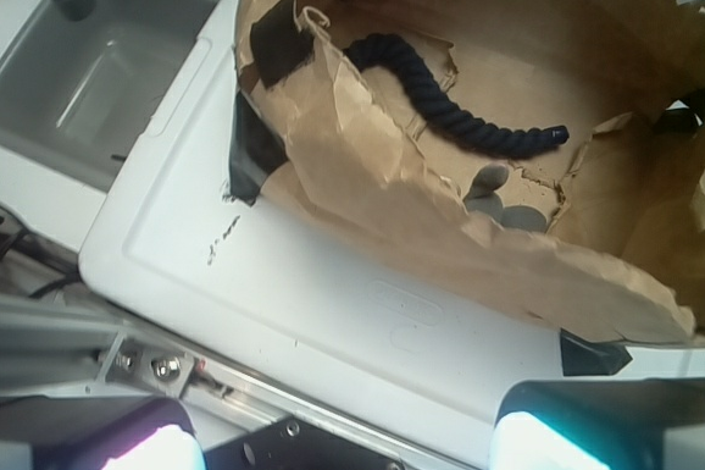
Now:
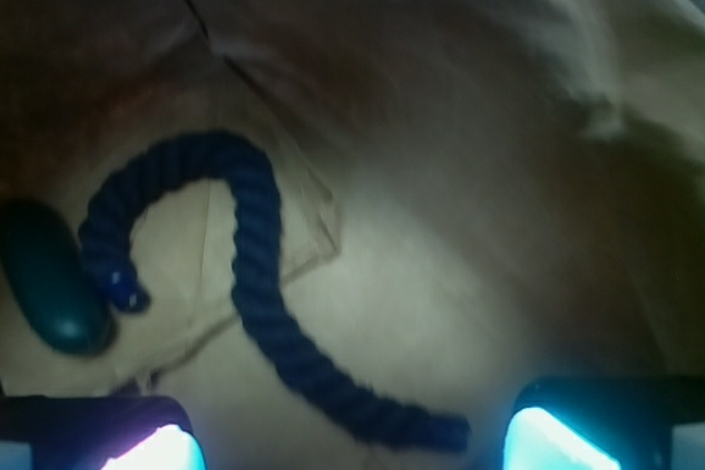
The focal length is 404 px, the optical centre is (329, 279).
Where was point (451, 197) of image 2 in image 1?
[504, 26]
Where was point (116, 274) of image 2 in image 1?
hidden
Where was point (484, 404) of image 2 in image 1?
[563, 121]
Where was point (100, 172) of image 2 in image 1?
hidden
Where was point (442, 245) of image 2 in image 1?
[507, 55]
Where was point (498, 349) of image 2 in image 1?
[556, 93]
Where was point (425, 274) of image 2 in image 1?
[504, 72]
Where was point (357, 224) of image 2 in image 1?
[459, 61]
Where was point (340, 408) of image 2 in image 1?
[501, 142]
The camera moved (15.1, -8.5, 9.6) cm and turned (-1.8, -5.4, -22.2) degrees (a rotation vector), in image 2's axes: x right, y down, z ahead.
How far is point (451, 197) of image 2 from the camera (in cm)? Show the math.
Same point in image 1: (504, 26)
Lens distortion: too large to triangulate
Depth ≈ 13.8 cm
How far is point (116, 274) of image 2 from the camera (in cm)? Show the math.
Same point in image 1: hidden, so can't triangulate
Depth ≈ 14.6 cm
